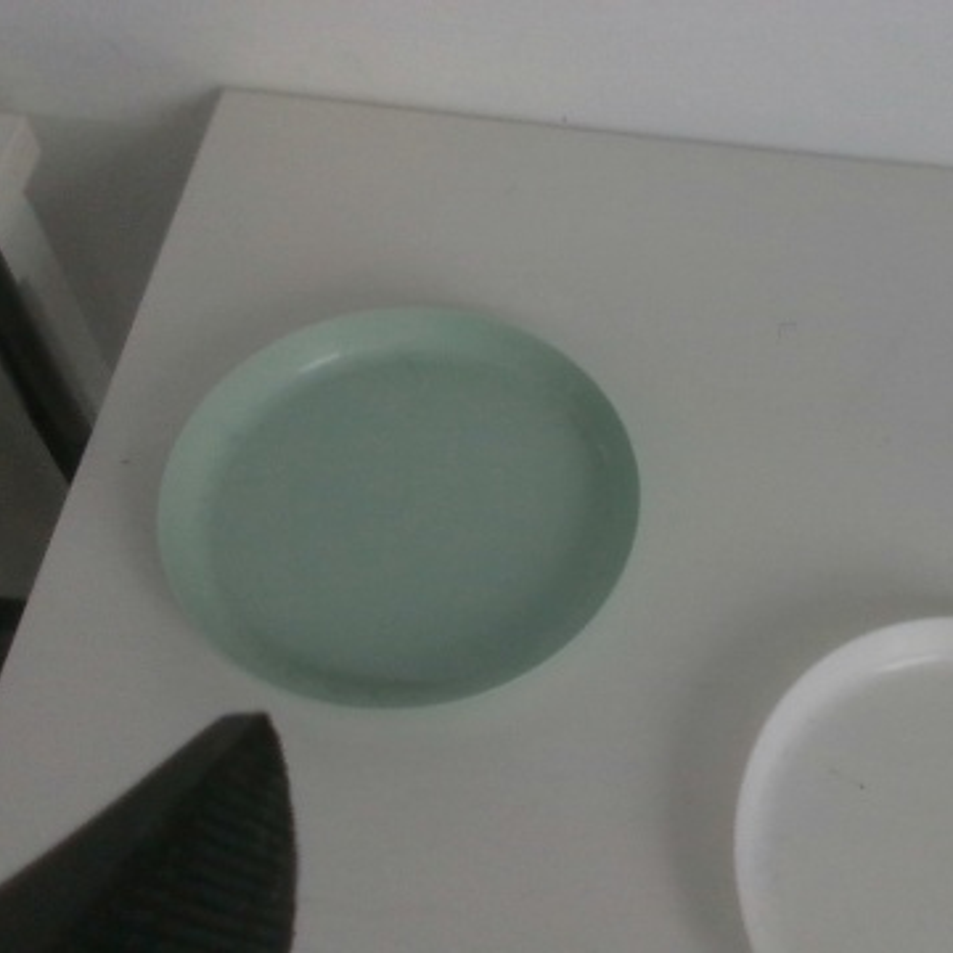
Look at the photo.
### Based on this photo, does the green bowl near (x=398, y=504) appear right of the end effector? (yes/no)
No

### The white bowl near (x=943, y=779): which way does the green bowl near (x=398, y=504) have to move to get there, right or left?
Right

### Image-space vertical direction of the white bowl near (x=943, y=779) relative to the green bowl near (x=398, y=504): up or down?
Down

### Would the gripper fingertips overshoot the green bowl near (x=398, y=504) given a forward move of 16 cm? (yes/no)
No

